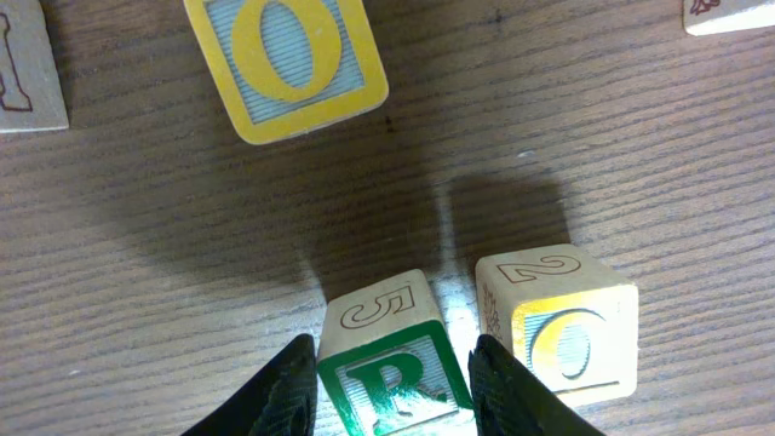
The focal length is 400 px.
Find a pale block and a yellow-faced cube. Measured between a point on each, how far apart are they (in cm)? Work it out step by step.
Pale block: at (391, 376), depth ≈ 8.9 cm
Yellow-faced cube: at (292, 55), depth ≈ 7.1 cm
Offset in the image plane ≈ 6.8 cm
Depth offset = 8.9 - 7.1 = 1.8 cm
Straight-line distance = sqrt(offset in the image plane^2 + depth offset^2) = sqrt(6.8^2 + 1.8^2) = 7.0 cm
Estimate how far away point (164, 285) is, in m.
0.111
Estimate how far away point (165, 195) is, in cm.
10.5
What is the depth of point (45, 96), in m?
0.091
